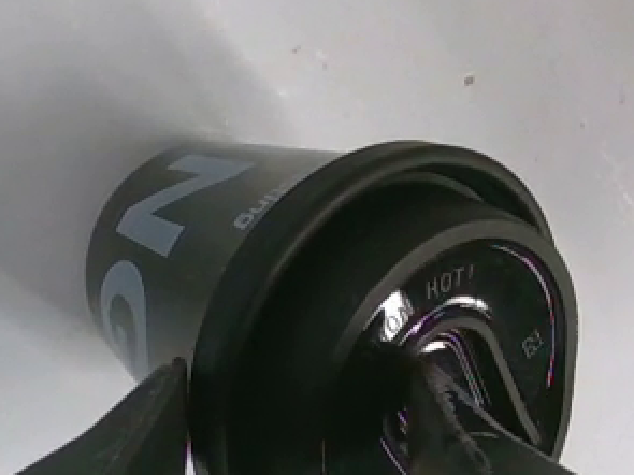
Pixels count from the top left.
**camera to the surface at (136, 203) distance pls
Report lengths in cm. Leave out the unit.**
20.3

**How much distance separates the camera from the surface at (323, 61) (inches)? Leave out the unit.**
9.7

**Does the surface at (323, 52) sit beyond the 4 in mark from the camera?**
yes

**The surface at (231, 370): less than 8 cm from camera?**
no

